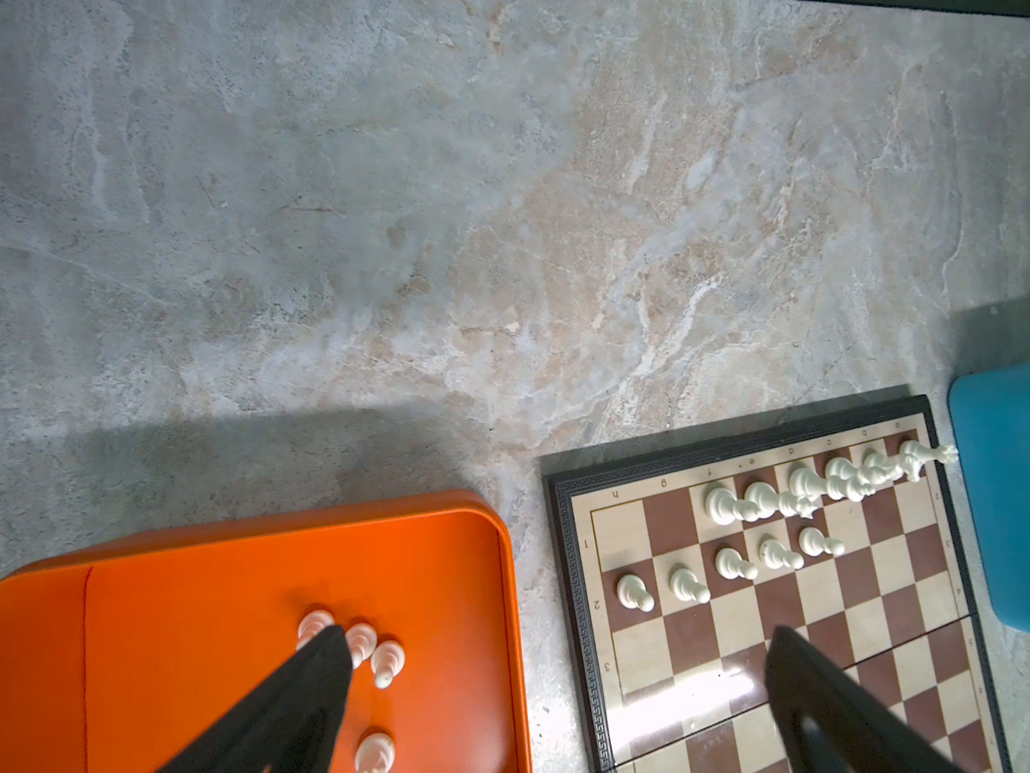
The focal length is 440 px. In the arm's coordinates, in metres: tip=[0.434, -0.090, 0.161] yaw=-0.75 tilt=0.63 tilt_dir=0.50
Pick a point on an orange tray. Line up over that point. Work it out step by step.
Orange tray: at (109, 648)
Spot straight below the gripper: (503, 555)
Error right in the image ≈ -0.169 m
Error up in the image ≈ -0.039 m
Image right, in the arm's axes = (cos(yaw), sin(yaw)) = (cos(-0.75), sin(-0.75)) = (0.732, -0.682)
Image up, in the arm's axes = (-sin(yaw), cos(yaw)) = (0.682, 0.732)
Move = error right × image right + error up × image up = -0.169 × (0.732, -0.682) + (-0.039) × (0.682, 0.732) = (-0.150, 0.087) m
New position = tip + move = (0.434, -0.090) + (-0.150, 0.087) = (0.284, -0.003) m
Distance to move = √((-0.150)² + 0.087²) = 0.173 m
Already lined up (within 0.02 m)? 0.173 ≥ 0.02, so no
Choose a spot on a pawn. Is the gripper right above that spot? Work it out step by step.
Pawn: at (812, 540)
Spot straight below the gripper: (503, 555)
Error right in the image ≈ 0.196 m
Error up in the image ≈ -0.010 m (as if seen from straight overhead; perspective puts the point's pixel above the landing spot)
Image right, in the arm's axes = (cos(yaw), sin(yaw)) = (cos(-0.75), sin(-0.75)) = (0.732, -0.682)
Image up, in the arm's axes = (-sin(yaw), cos(yaw)) = (0.682, 0.732)
Move = error right × image right + error up × image up = 0.196 × (0.732, -0.682) + (-0.010) × (0.682, 0.732) = (0.137, -0.141) m
New position = tip + move = (0.434, -0.090) + (0.137, -0.141) = (0.571, -0.231) m
Distance to move = √(0.137² + (-0.141)²) = 0.197 m
Lined up (within 0.02 m)? 0.197 ≥ 0.02, so no
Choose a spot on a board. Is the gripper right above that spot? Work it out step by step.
Board: at (881, 605)
Spot straight below the gripper: (503, 555)
Error right in the image ≈ 0.254 m
Error up in the image ≈ -0.053 m
Image right, in the arm's axes = (cos(yaw), sin(yaw)) = (cos(-0.75), sin(-0.75)) = (0.732, -0.682)
Image up, in the arm's axes = (-sin(yaw), cos(yaw)) = (0.682, 0.732)
Move = error right × image right + error up × image up = 0.254 × (0.732, -0.682) + (-0.053) × (0.682, 0.732) = (0.150, -0.212) m
New position = tip + move = (0.434, -0.090) + (0.150, -0.212) = (0.584, -0.302) m
Distance to move = √(0.150² + (-0.212)²) = 0.260 m
Lined up (within 0.02 m)? 0.260 ≥ 0.02, so no
